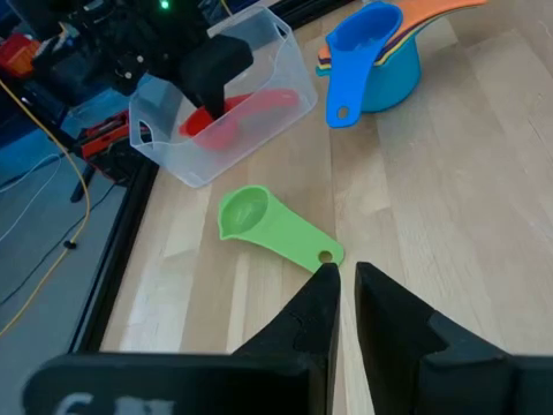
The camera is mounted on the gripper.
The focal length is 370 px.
Estimate how far from the lens pixel (280, 294) is. (in mm) Reply in plain English.
Close to 287 millimetres.
So how far away from us is pixel (22, 265) in this picture in mm? Reply in plain English.
Close to 2497 millimetres.
Check which of pixel (551, 67) and pixel (85, 97) is farther from the camera. Reply in plain English.
Probably pixel (85, 97).
